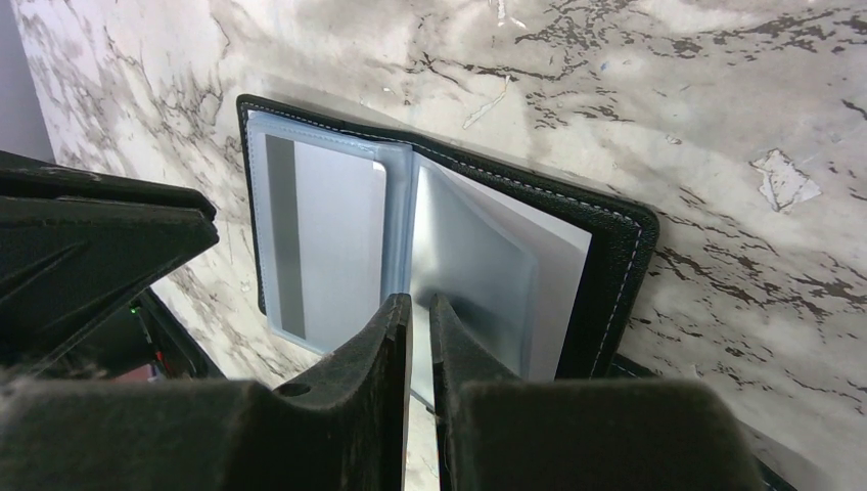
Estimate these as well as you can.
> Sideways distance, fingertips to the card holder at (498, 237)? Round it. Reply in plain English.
The off-center distance of the card holder at (498, 237) from the gripper centerline is 1 in to the right.
